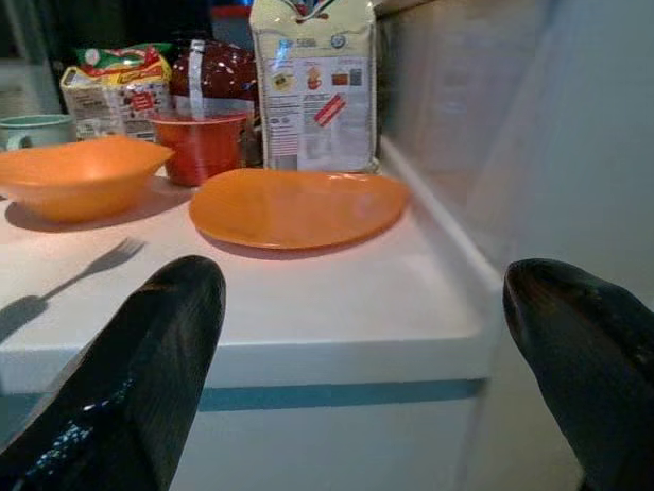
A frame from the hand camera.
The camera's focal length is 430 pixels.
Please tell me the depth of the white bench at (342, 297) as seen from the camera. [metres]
0.303 metres.
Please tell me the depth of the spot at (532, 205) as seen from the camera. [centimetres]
22.7 centimetres.
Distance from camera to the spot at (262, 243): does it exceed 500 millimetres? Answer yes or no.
No.
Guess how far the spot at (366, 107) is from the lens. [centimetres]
52.1 centimetres.
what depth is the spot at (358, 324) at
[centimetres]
27.3 centimetres.
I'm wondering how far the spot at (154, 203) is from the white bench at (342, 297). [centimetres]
27.8 centimetres.
